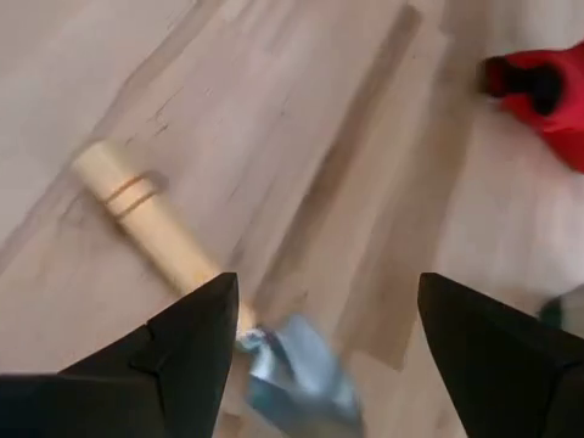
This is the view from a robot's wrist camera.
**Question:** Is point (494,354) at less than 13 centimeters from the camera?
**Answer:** Yes.

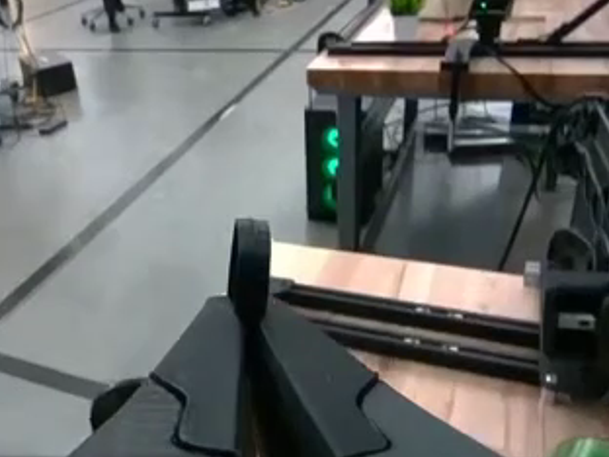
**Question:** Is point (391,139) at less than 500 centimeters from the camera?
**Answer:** Yes.

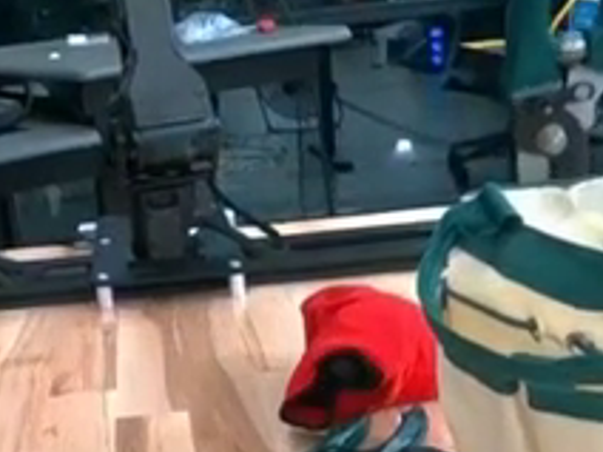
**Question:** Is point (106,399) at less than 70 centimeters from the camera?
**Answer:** Yes.

